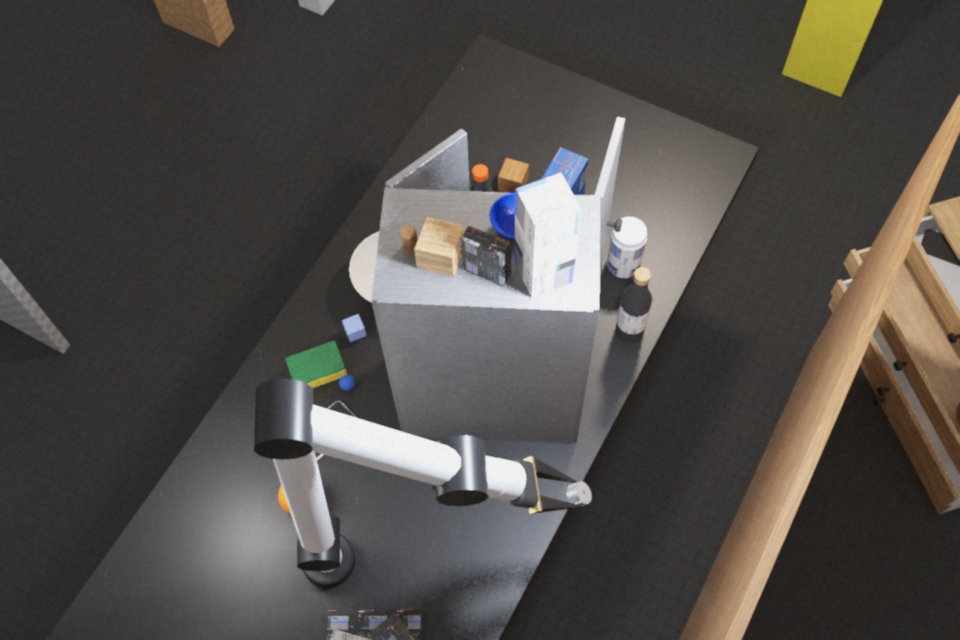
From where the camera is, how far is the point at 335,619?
1.947m

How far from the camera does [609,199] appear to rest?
6.282 ft

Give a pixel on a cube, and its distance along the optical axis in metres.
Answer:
(354, 328), 2.207 metres

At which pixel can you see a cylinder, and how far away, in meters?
[409, 239], 1.640 meters

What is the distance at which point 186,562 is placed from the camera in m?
2.025

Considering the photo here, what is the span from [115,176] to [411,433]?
1748 millimetres

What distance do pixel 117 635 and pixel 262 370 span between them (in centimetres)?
57.4

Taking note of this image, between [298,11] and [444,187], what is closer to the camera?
[444,187]

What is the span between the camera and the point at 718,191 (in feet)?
7.836

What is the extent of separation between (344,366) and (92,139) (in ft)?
5.703

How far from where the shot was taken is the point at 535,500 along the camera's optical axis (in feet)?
5.412

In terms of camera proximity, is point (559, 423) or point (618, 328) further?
point (618, 328)

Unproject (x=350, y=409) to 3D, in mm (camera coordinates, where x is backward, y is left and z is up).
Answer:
(-2163, 261, -180)

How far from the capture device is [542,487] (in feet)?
6.822

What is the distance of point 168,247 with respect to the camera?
10.668 feet

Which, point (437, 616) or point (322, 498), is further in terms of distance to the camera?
point (437, 616)

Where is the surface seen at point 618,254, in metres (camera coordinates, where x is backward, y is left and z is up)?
(-2.211, -0.285, 0.135)

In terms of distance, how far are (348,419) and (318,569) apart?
1.871 feet

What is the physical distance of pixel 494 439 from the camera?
83.57 inches
